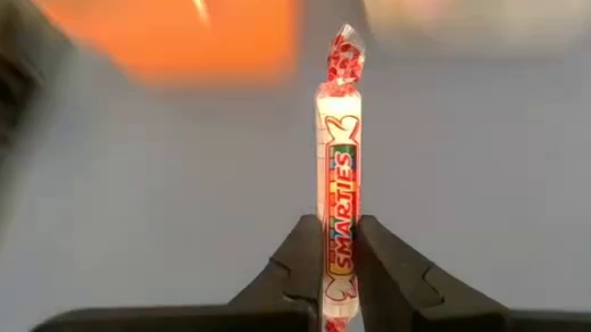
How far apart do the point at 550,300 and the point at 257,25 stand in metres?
0.185

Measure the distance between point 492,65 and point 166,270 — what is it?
0.204 meters

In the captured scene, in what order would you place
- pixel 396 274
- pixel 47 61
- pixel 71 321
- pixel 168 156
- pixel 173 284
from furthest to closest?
pixel 47 61 → pixel 168 156 → pixel 173 284 → pixel 396 274 → pixel 71 321

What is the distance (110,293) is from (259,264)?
0.265 feet

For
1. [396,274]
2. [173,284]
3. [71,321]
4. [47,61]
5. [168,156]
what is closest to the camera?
[71,321]

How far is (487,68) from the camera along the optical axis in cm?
19.3

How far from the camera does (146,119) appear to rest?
224 mm

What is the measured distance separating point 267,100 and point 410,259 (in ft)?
0.505

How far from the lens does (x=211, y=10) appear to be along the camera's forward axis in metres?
0.170

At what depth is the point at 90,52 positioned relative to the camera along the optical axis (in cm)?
25.0

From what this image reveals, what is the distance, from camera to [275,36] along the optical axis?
201 mm

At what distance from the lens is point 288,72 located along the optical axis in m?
0.216

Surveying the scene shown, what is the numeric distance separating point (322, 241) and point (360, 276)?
0.055ft

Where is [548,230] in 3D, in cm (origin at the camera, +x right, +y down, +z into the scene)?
(11.7, 3.0, 16.4)

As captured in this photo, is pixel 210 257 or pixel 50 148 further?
pixel 50 148

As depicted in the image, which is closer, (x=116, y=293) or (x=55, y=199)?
(x=116, y=293)

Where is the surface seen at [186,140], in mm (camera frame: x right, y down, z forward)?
(-62, -15, 214)

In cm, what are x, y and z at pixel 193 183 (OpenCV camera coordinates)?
(-5.6, 1.0, 20.5)

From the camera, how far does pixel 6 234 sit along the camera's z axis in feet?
0.714

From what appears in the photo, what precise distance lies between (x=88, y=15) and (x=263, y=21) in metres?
0.085

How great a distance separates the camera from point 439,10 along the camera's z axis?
193 mm

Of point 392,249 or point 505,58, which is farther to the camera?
point 505,58

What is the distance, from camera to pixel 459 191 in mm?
176
